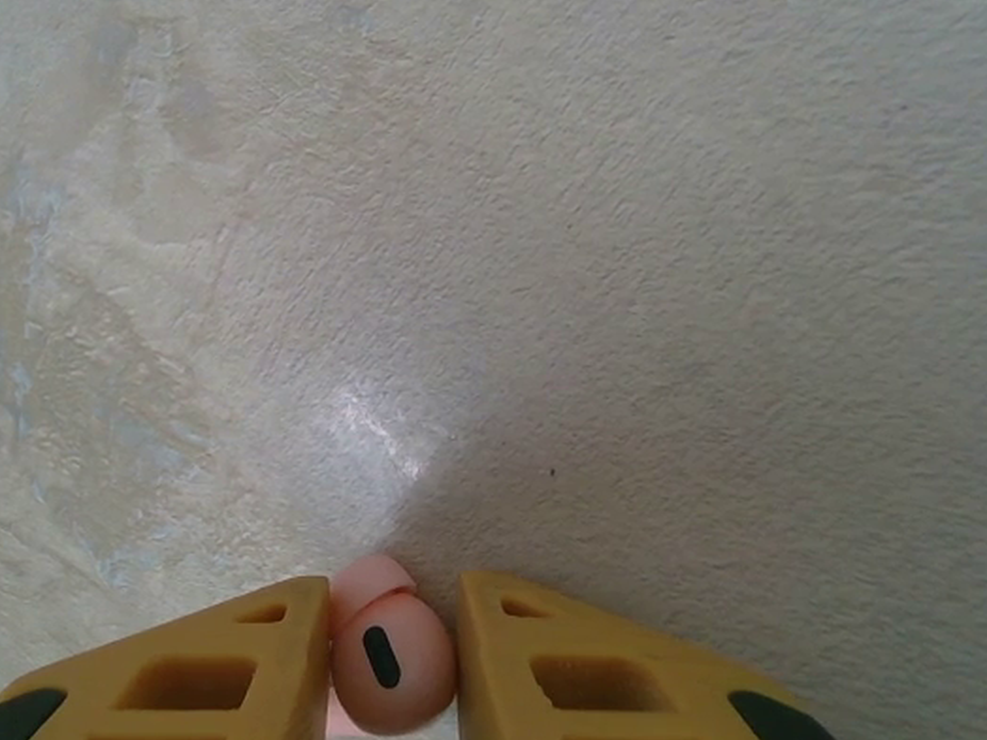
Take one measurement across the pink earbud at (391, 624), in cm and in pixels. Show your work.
True size ≈ 2.0 cm
Opposite edges: (391, 560), (391, 733)
Size in the image = 733 - 560 = 173 px
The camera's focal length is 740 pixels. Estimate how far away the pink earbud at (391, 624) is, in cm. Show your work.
Distance = focal length × true size / size in the image = 740 × 2.0 / 173 = 8.6 cm
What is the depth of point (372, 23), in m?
0.092
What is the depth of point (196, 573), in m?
0.117
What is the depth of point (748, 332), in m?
0.076
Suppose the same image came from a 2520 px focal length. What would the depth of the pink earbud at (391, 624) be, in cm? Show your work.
Distance = focal length × true size / size in the image = 2520 × 2.0 / 173 = 29.1 cm
